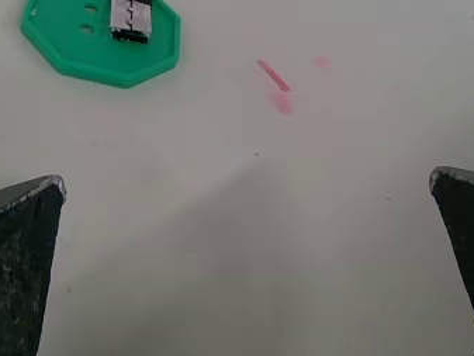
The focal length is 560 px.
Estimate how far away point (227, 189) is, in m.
0.139
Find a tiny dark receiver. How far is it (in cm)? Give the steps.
Pixel: (130, 14)
Opposite edges: (110, 15), (151, 15)
Apparent size = 151 - 110 = 41 px
True size ≈ 1.2 cm
Distance from the camera = focal length × true size / apparent size = 560 × 1.2 / 41 = 16.4 cm
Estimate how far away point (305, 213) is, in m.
0.141
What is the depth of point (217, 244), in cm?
12.7
